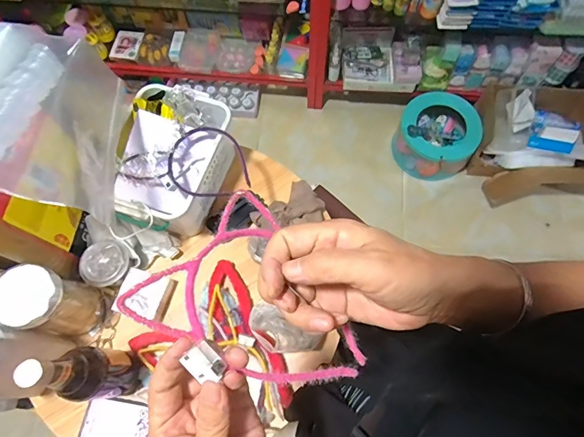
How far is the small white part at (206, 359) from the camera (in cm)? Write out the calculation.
Endpoints: (191, 348), (221, 381)
Physical size ≈ 2.8 cm
Apparent size = √((221 − 191)² + (381 − 348)²) = 45 px
Focal length ≈ 380 px
Distance from the camera = focal length × physical size ÷ apparent size = 380 × 2.8 ÷ 45 = 23.6 cm
